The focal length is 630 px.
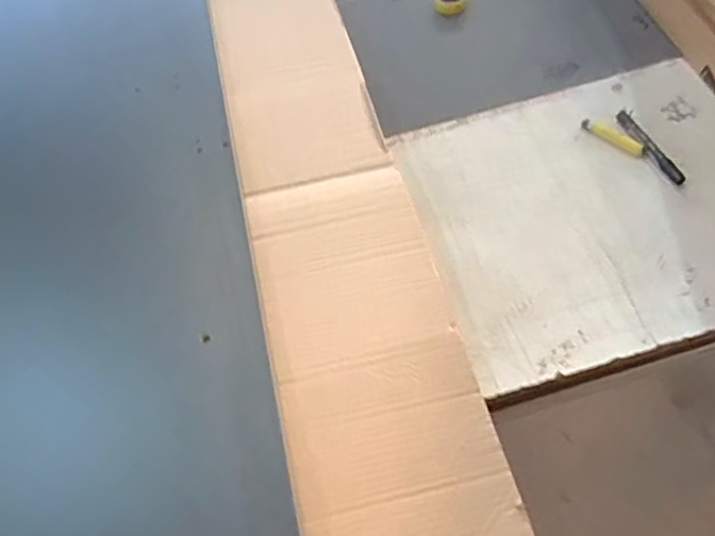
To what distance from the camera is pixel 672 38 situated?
2.895ft

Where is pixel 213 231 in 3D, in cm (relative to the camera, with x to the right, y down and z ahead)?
(-19.4, -4.9, 84.8)

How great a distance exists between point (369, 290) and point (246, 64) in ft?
1.268

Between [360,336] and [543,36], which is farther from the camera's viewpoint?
[543,36]

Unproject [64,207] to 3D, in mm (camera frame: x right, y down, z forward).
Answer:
(-383, -79, 824)

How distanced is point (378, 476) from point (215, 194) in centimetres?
43.9

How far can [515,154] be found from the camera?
0.812 m

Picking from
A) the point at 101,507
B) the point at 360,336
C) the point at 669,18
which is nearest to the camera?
the point at 360,336

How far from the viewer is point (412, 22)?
3.232 ft

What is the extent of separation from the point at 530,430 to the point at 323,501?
2.678 feet

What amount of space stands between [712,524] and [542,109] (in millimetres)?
938

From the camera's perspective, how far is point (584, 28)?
0.900 m

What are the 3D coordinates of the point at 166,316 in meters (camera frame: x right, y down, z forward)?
(-0.260, 0.066, 0.859)

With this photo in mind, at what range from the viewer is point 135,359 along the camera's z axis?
84.6 centimetres

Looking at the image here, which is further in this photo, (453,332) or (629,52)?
(629,52)

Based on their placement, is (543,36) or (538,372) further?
(543,36)

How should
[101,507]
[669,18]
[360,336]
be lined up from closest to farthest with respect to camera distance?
[360,336], [101,507], [669,18]

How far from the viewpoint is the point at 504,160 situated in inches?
31.89

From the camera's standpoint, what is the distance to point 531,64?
912 mm

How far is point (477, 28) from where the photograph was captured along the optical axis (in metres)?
0.960

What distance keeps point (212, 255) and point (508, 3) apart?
585 millimetres

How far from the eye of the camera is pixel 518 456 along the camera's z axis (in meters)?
1.270

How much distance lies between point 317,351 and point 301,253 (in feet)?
0.383
